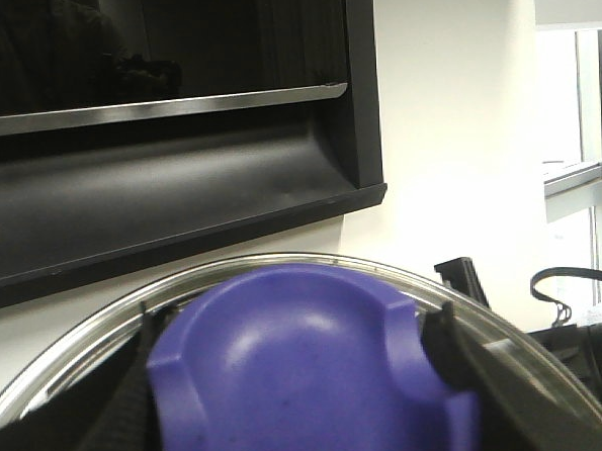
- camera depth of the point at (352, 354): 4.4 in
- real distance the point at (362, 147) to the point at (69, 287): 11.3 in
- nearest to cam (the point at (273, 169)|the point at (327, 220)): The point at (273, 169)
- Distance (the point at (327, 220), the point at (546, 419)): 18.7 in
